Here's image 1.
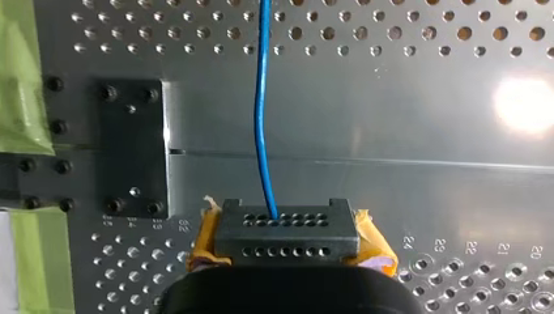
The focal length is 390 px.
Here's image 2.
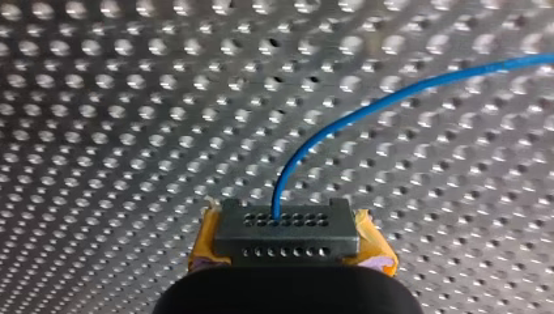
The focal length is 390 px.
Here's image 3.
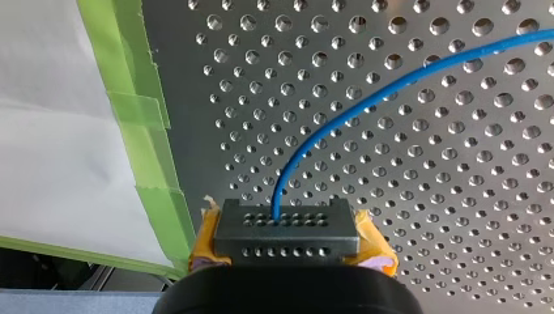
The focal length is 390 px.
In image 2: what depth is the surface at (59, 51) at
approximately 22.2 cm

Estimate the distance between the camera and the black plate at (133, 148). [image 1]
approximately 27.9 cm

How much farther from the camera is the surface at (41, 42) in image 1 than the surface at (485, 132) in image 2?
7.0 cm

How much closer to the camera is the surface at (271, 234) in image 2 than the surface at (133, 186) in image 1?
17.6 cm

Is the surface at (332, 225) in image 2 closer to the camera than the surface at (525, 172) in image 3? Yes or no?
yes

